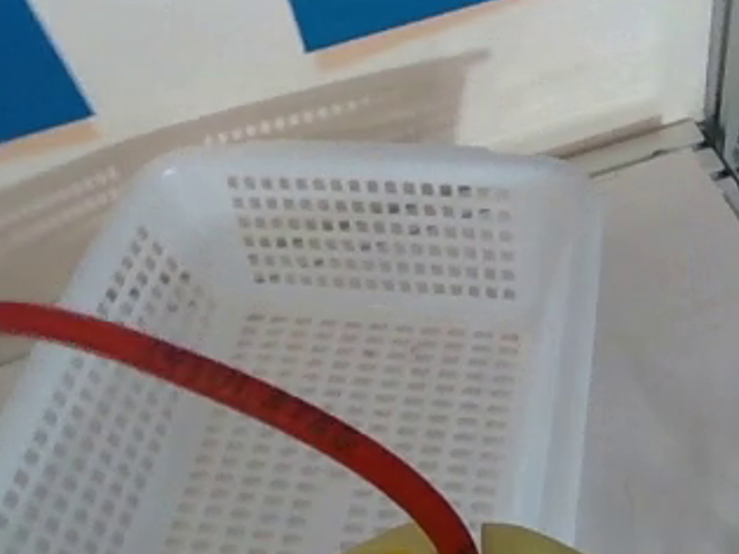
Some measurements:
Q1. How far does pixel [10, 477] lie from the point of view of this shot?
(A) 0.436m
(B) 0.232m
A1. (A) 0.436m

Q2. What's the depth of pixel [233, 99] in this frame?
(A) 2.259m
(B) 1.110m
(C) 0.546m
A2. (C) 0.546m

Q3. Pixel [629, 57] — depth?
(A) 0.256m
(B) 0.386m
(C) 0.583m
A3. (C) 0.583m

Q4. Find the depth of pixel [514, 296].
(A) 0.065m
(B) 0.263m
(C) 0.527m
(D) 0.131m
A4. (C) 0.527m

